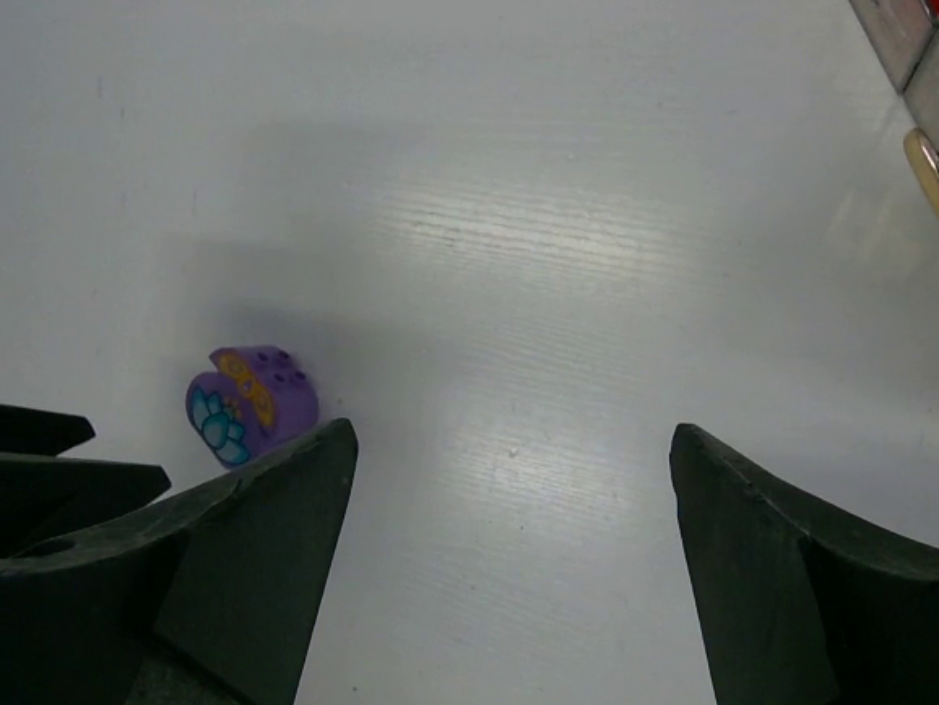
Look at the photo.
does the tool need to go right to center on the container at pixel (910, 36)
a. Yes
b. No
a
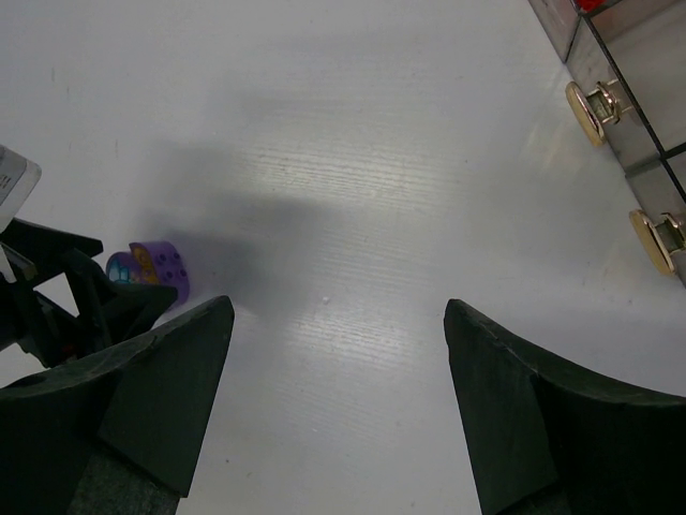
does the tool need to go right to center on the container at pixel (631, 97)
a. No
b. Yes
b
